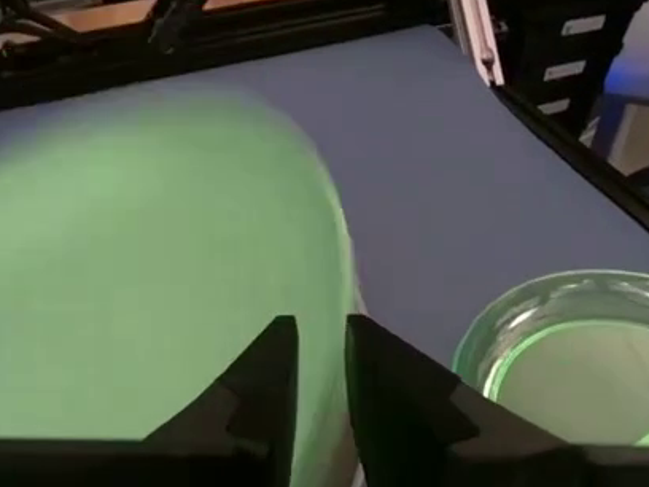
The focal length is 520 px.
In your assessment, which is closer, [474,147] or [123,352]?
[123,352]

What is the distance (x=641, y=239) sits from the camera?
27.5 cm

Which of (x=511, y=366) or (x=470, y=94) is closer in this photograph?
(x=511, y=366)

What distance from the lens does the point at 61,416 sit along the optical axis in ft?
0.61

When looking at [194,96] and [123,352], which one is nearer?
[123,352]

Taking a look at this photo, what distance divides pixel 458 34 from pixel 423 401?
38.6cm

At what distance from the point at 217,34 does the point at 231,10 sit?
0.04 m

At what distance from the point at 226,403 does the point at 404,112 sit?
31.8cm

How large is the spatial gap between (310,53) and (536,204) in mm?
222

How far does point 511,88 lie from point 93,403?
33.8 centimetres

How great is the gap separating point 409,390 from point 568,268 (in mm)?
214

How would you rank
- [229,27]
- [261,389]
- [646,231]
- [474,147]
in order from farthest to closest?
1. [229,27]
2. [474,147]
3. [646,231]
4. [261,389]

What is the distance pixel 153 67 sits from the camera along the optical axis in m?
0.38

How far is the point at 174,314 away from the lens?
20.6 centimetres

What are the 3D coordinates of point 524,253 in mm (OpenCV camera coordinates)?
(98, 5, 266)

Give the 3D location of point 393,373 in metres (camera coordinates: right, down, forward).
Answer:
(0.010, 0.019, 0.078)

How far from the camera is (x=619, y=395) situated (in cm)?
21.0

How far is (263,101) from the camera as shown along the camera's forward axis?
1.202 ft

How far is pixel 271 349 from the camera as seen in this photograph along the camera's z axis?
8.4cm

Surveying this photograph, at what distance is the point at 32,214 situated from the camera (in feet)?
0.76

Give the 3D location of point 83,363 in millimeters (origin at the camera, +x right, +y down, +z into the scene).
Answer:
(-97, 49, 198)

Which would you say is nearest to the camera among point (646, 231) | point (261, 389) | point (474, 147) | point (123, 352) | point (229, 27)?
point (261, 389)

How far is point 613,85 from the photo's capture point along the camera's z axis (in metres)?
0.61
